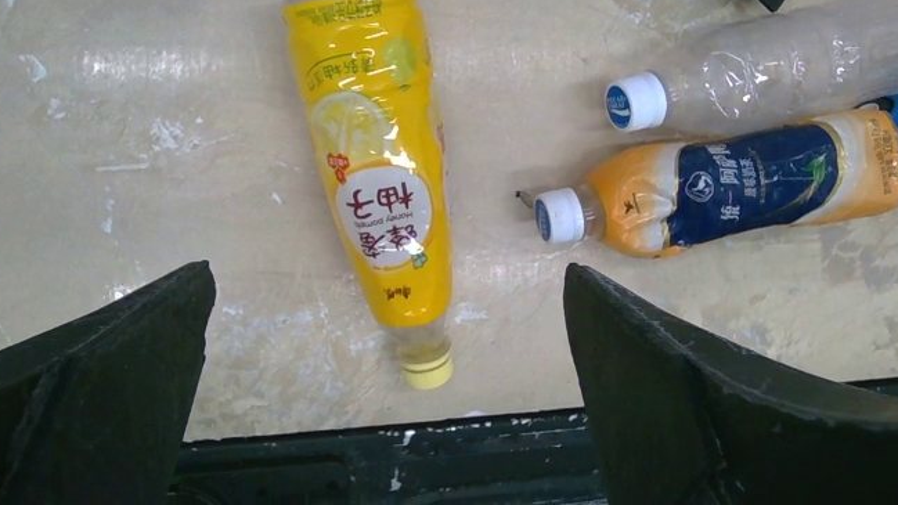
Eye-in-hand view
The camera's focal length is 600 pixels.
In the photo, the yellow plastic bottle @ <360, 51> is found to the left of the gripper.
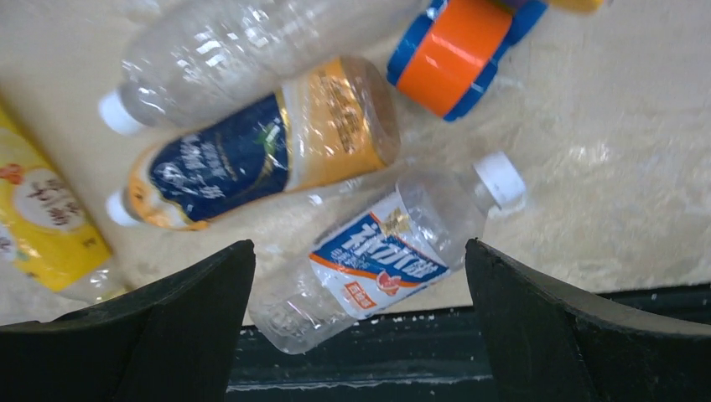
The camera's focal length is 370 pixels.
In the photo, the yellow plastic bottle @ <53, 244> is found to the left of the gripper.
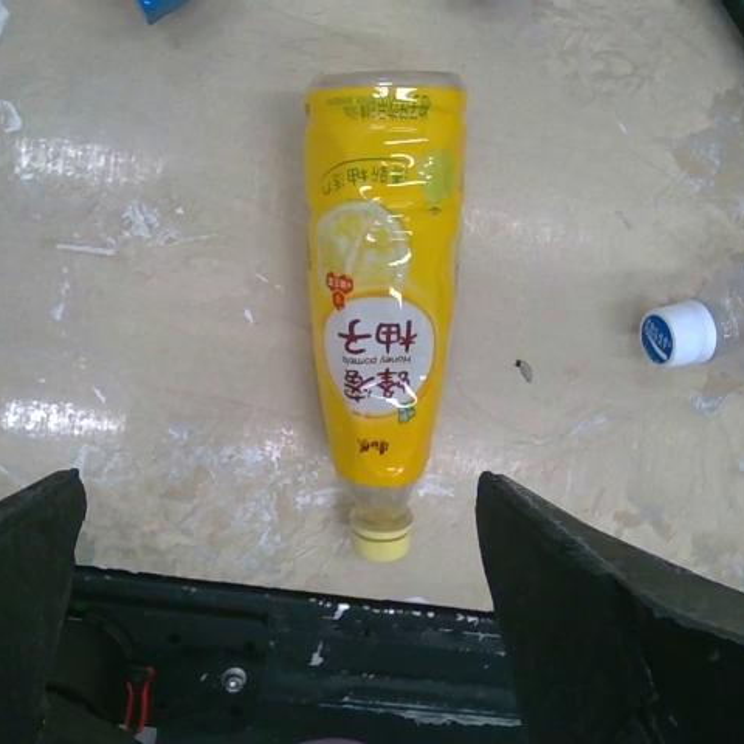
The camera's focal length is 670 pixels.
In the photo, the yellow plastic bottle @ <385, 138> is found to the right of the gripper.
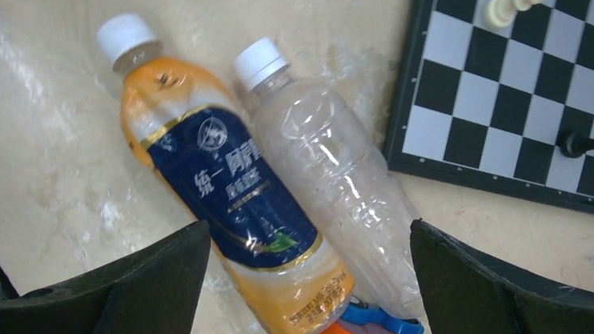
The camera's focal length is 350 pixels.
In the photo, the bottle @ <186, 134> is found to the left of the gripper.
